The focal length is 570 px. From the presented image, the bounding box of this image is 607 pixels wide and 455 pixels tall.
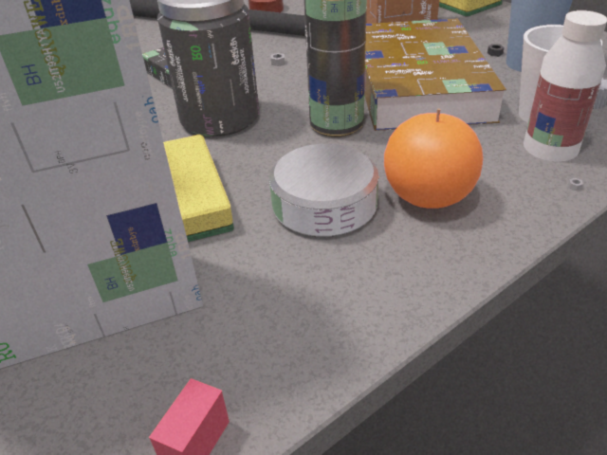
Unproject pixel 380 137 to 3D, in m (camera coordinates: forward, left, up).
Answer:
(0.539, -0.073, 0.085)

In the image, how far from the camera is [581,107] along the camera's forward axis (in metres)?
0.46

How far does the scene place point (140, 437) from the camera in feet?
1.04

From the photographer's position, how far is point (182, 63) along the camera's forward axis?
0.50 meters

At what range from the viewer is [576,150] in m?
0.49

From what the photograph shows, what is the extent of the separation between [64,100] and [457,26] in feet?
1.65

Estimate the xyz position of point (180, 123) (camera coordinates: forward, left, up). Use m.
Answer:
(0.575, 0.123, 0.104)

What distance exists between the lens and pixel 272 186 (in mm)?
434

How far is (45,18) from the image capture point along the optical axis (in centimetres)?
24.7

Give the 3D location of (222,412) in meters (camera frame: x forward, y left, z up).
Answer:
(0.308, 0.044, -0.100)

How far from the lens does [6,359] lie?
1.158ft

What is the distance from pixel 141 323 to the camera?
1.232ft

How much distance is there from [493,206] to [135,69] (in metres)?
0.30

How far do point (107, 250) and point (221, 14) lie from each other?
0.811 ft

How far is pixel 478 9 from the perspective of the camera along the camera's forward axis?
76.3 centimetres
